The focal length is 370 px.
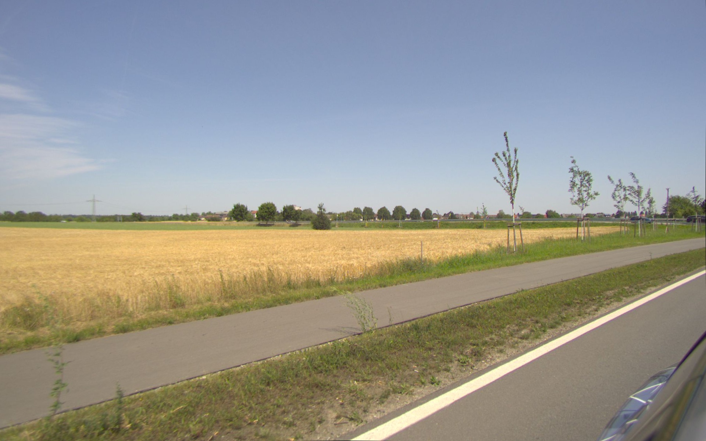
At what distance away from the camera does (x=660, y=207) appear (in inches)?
1958

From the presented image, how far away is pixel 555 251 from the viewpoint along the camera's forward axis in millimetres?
18635

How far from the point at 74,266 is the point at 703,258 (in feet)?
77.2

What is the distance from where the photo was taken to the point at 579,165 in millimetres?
25572

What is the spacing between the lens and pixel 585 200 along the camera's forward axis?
2548cm

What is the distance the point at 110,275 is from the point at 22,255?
1626cm

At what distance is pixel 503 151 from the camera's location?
63.2 ft

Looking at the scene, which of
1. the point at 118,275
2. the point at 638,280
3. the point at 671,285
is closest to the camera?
the point at 671,285

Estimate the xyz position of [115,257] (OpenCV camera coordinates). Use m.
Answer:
(-12.92, 2.19, 20.24)

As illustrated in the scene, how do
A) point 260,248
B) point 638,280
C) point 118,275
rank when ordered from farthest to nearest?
point 260,248 > point 118,275 > point 638,280

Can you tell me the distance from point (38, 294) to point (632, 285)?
12.8 metres

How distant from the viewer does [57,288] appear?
8602 mm

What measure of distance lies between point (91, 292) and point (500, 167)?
743 inches

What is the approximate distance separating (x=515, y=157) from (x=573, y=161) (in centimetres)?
726

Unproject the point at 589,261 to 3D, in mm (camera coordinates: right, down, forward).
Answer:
(10127, 1833, 15286)

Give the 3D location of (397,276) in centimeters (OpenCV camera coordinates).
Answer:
(168, 198, 1241)

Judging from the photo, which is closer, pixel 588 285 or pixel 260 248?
pixel 588 285

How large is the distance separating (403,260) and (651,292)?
26.1 ft

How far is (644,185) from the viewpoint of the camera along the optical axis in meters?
31.4

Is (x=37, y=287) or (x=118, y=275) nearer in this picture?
(x=37, y=287)

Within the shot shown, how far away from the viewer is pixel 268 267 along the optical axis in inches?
450

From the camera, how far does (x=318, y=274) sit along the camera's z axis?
11702 mm

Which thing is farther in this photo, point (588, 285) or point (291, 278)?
point (291, 278)
